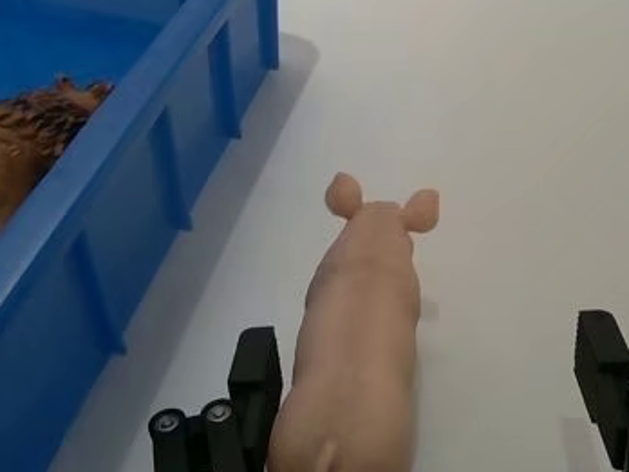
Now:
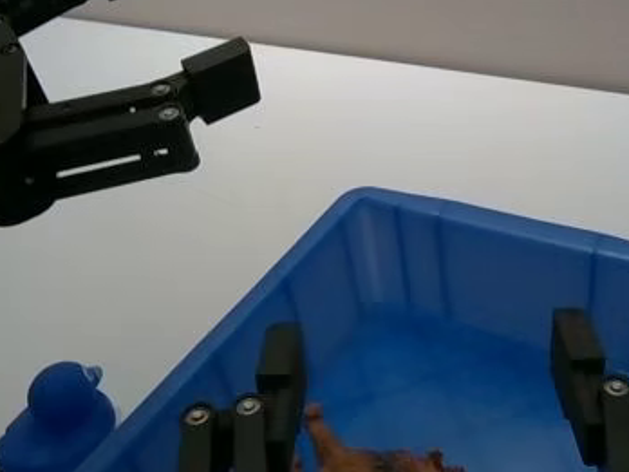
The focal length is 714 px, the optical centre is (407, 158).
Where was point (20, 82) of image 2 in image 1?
moved
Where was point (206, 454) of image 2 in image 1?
on the gripper
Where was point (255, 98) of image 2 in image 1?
out of view
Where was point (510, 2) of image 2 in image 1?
out of view
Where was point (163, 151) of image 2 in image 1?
moved
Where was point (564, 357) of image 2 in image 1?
on the gripper
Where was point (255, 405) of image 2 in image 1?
on the gripper
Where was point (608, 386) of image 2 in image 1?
on the gripper
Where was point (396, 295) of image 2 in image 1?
out of view
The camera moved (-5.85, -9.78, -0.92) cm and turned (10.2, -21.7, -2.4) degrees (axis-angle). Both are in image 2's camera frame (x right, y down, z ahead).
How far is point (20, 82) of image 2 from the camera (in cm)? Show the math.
Same point in image 1: it moved, so can't triangulate
Depth ~ 18.2 cm
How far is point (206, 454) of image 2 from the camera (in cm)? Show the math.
Same point in image 1: it moves with the camera, so can't triangulate
Depth ~ 13.1 cm
